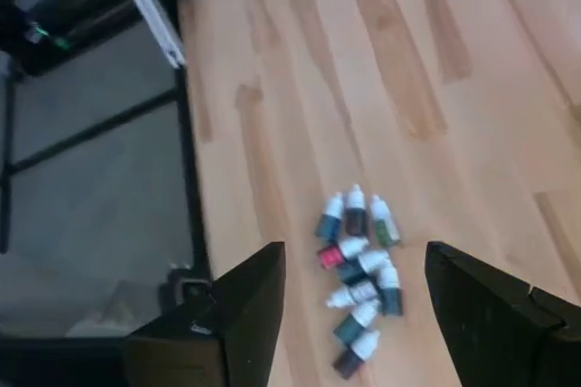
Tell me how much farther the gripper must advance to line up with the small dark food coloring vial at column 361, row 348.
=> 148 mm
The small dark food coloring vial at column 361, row 348: does the gripper go up or down in its camera picture to point straight at it?
=> Down
